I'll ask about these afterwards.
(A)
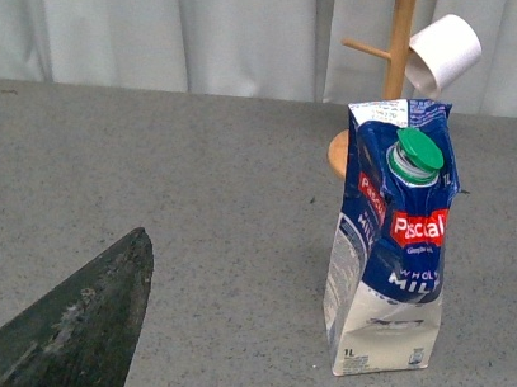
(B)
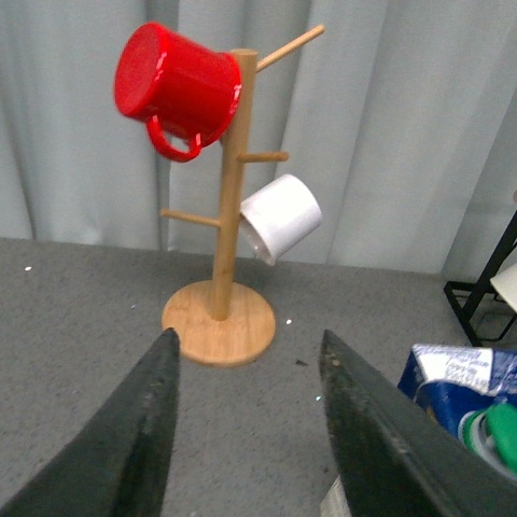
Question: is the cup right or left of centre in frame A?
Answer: right

